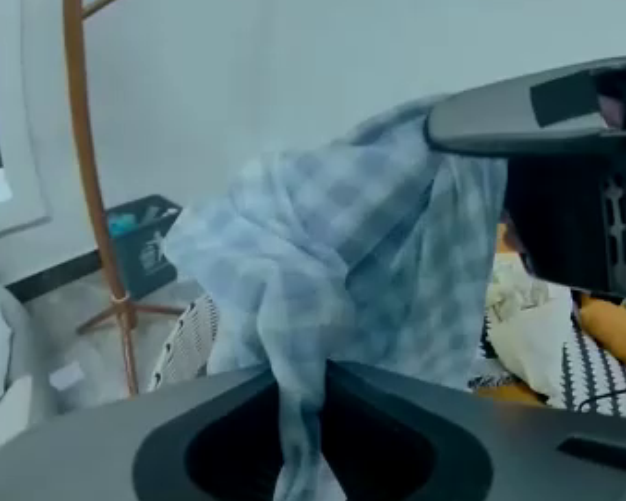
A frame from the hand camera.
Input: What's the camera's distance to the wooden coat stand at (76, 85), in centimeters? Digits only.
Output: 30.4
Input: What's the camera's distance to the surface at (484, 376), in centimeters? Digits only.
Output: 41.8
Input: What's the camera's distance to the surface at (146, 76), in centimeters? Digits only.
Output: 72.4
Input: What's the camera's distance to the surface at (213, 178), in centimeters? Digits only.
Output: 116.7
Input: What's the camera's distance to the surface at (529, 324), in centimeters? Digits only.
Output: 42.1
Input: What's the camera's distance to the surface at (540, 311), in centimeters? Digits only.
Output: 42.3
